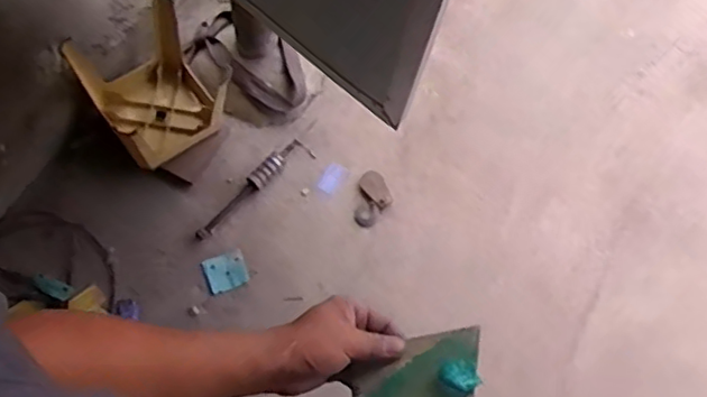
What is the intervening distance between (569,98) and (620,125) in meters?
0.16

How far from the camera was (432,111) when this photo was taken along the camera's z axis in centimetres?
190.4

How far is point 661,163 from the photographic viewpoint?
1.89 metres

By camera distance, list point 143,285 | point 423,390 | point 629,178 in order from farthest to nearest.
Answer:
point 629,178
point 143,285
point 423,390

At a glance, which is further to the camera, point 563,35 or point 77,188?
point 563,35

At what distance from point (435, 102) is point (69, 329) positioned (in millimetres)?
1497

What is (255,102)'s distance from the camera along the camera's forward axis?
5.856 feet

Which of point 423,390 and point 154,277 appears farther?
point 154,277

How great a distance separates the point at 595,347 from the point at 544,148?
56.1 cm

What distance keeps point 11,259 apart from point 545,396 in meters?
1.33

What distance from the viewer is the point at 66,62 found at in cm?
155.9

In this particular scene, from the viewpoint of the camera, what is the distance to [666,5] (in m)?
2.04

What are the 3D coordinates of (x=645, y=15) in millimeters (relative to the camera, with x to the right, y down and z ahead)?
(869, -545, 2028)

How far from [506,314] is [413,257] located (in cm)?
26.9

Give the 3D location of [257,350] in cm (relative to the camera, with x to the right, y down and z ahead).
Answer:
(-8.2, 13.0, 58.1)

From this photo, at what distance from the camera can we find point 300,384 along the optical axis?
61.3cm

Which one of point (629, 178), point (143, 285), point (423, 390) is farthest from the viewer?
point (629, 178)

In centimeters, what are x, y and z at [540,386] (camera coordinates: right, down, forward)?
(46.6, 46.9, 170.2)

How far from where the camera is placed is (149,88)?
5.942ft

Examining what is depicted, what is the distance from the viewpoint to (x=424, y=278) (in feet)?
5.55

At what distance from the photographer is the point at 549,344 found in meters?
1.71

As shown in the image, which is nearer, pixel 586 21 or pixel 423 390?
pixel 423 390

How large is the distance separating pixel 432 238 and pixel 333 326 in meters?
1.15
